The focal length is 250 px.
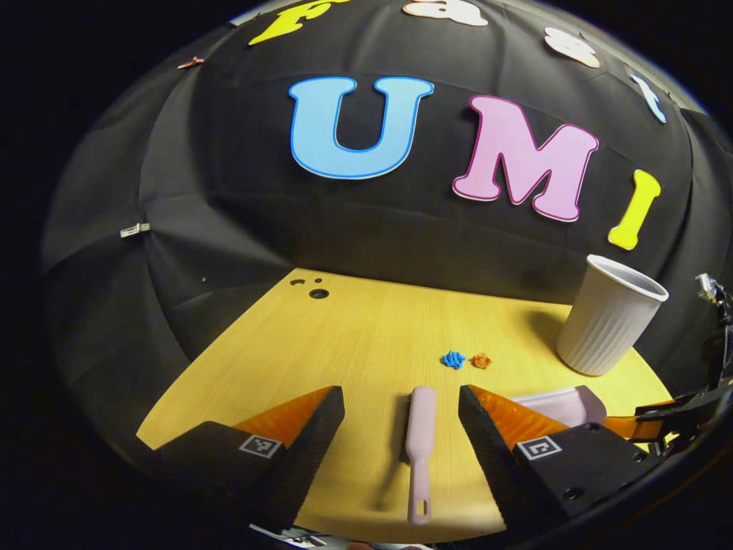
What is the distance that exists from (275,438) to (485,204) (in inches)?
22.17

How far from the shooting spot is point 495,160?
41.0 centimetres

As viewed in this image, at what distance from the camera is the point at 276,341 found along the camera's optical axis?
437 millimetres

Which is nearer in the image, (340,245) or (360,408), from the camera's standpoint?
(360,408)

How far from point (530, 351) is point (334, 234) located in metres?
0.558

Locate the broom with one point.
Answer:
[419,427]

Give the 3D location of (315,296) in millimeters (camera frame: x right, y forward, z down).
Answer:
(-127, 596, 60)

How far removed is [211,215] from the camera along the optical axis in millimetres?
573

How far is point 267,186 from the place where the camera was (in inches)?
20.70

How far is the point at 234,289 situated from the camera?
2.262ft

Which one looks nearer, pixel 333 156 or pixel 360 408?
pixel 360 408

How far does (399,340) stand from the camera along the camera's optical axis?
461mm

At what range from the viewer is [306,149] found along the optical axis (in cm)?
45.6

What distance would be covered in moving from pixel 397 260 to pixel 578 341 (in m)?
0.484

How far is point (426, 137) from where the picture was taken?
41.9cm

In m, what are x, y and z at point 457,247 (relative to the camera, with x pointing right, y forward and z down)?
(0.216, 0.549, -0.077)

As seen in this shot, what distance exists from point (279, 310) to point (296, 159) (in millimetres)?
387

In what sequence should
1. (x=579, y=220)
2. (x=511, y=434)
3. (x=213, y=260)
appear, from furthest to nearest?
(x=213, y=260) > (x=579, y=220) > (x=511, y=434)
